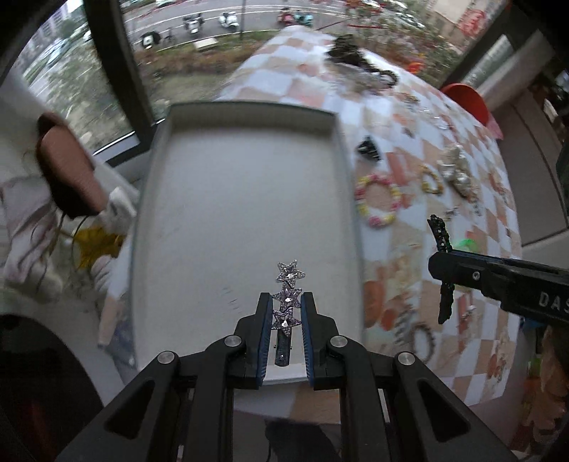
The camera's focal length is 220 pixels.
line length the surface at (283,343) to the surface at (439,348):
25.4 cm
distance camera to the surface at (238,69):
29.1 cm
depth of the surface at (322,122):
25.1 cm
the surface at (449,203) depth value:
29.0 cm
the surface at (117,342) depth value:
16.7 cm
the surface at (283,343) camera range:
11.9 cm
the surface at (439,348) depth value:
22.5 cm
